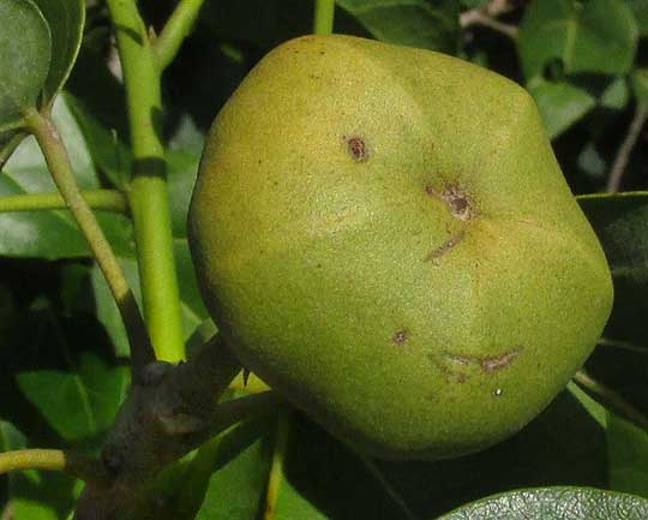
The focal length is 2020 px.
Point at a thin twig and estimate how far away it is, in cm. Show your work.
Position in the image: (93, 238)
Endpoints: (35, 111), (148, 363)
Size in the image = sqrt((148 - 35)**2 + (363 - 111)**2) = 276 px
Actual size ~ 3.1 cm
Depth = focal length * actual size / size in the image = 2020 * 3.1 / 276 = 22.7 cm
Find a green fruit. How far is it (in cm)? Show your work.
Position in the image: (395, 245)
Endpoints: (251, 72), (539, 411)
Size in the image = sqrt((539 - 251)**2 + (411 - 72)**2) = 445 px
Actual size ~ 4.3 cm
Depth = focal length * actual size / size in the image = 2020 * 4.3 / 445 = 19.5 cm
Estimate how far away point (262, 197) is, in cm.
19.4
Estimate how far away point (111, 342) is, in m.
0.28
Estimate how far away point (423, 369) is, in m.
0.19
